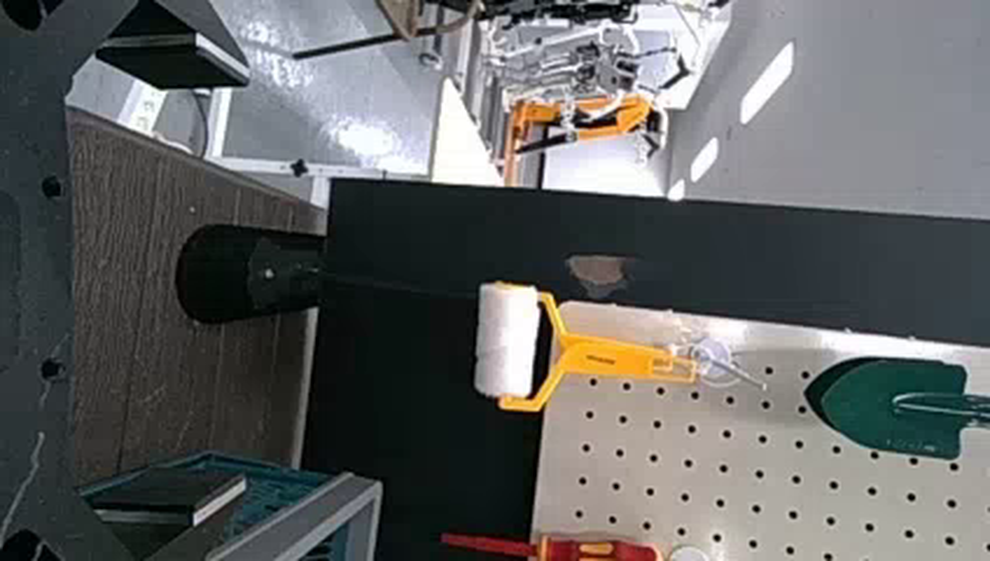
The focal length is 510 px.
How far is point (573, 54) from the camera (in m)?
4.340
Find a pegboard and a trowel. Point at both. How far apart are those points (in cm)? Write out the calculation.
Pegboard: at (654, 449), depth ~ 43.8 cm
Trowel: at (886, 410), depth ~ 32.7 cm
Difference in the image plane ~ 13.3 cm
Depth difference = 43.8 - 32.7 = 11.1 cm
Straight-line distance = sqrt(difference in the image plane**2 + depth difference**2) = sqrt(13.3**2 + 11.1**2) = 17.3 cm
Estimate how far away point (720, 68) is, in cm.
422.4
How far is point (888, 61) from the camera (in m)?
2.477
